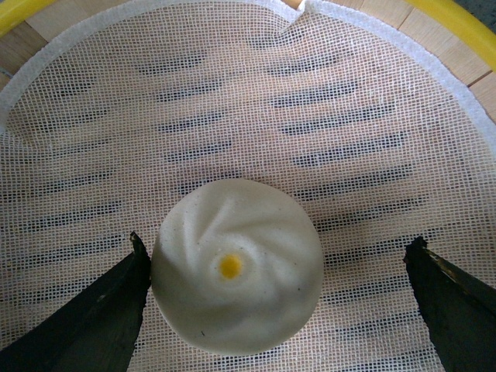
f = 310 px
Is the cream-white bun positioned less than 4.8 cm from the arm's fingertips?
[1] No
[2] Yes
2
